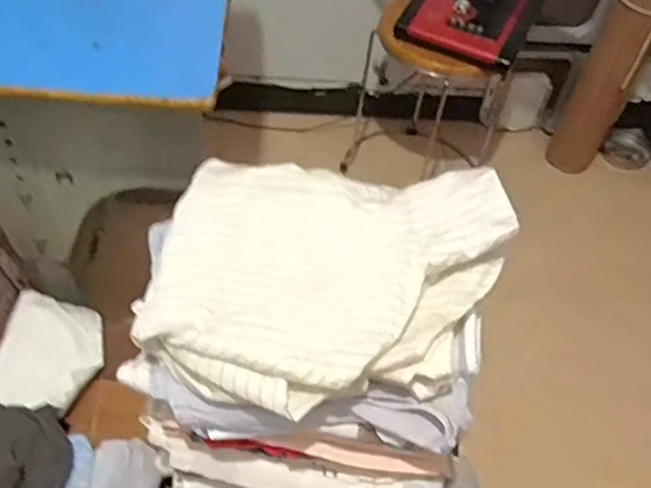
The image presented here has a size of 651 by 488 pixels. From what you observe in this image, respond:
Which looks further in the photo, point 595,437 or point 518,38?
point 518,38

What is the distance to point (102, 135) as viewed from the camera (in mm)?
849

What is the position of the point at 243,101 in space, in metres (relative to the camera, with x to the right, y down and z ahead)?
(-0.234, -0.409, 1.934)

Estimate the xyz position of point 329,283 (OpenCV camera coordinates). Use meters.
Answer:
(0.003, 0.036, 0.611)

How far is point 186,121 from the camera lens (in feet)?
2.79

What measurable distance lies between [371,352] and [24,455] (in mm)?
411

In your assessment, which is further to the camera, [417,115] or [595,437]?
[417,115]

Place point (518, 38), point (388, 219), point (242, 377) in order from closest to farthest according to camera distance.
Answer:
point (242, 377) → point (388, 219) → point (518, 38)

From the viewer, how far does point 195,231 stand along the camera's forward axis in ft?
2.11

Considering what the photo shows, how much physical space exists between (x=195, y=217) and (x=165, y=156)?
0.871 ft

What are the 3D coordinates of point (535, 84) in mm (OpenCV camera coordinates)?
(596, -453, 1921)

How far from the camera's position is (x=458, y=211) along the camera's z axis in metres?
0.63

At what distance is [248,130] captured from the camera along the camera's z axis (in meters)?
1.97

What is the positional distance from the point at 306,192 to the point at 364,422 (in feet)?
0.73

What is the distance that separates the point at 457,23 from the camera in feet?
4.62

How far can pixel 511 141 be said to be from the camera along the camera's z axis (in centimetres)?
196.1

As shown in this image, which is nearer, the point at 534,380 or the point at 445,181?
the point at 445,181

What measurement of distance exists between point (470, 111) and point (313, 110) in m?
0.45

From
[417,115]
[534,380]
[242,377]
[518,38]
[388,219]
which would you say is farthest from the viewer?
[417,115]

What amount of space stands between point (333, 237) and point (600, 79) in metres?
1.48

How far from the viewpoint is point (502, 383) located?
5.013ft

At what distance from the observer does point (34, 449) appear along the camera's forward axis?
2.399 feet

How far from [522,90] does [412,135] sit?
0.34 metres
